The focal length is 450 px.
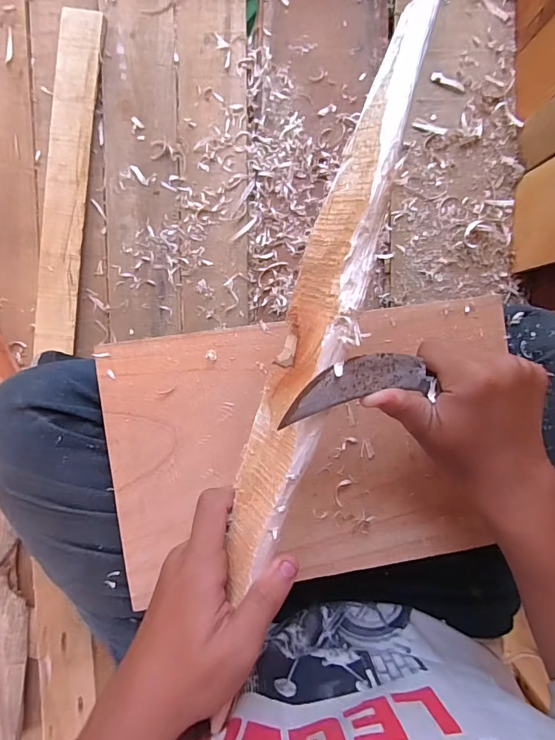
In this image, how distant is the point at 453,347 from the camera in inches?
10.84

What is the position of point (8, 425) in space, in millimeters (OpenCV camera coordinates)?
(-204, 42, 343)

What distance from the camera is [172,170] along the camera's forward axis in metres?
0.566

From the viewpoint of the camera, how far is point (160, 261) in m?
0.574

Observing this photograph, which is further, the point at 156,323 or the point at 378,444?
the point at 156,323

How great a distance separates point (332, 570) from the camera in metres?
0.358

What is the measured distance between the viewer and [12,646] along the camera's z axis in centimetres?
57.6

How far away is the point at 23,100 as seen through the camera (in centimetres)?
55.3

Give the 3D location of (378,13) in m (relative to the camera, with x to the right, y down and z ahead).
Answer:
(0.127, -0.445, 0.562)

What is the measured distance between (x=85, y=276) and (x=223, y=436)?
13.33 inches

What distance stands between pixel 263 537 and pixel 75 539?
19.9 centimetres

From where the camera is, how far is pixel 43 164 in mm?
559

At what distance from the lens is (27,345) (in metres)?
0.572

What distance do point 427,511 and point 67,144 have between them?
0.567 meters

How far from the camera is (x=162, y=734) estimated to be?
9.48 inches

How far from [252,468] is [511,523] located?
0.548 ft

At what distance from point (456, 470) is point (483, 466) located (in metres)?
0.017

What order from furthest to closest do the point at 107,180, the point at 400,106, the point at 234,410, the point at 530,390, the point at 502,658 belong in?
the point at 107,180 → the point at 502,658 → the point at 234,410 → the point at 530,390 → the point at 400,106

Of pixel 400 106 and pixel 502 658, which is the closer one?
pixel 400 106

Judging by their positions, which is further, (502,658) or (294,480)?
(502,658)

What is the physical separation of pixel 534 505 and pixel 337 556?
15.0 centimetres

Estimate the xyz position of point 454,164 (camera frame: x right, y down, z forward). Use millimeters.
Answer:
(223, -258, 566)

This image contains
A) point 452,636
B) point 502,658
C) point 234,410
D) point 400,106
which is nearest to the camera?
point 400,106
